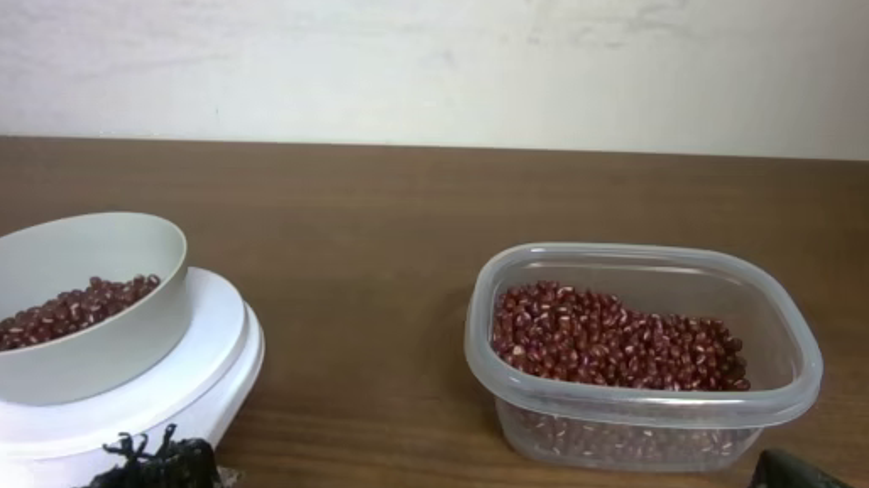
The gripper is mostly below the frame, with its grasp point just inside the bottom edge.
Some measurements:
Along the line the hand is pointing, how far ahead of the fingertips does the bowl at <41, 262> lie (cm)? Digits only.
21.0
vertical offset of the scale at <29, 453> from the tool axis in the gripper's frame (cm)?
10.9 down
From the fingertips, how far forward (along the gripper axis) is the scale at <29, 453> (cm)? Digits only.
12.0
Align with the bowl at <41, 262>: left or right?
left
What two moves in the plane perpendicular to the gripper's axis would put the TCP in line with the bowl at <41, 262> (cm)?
25.6 left and 5.2 down
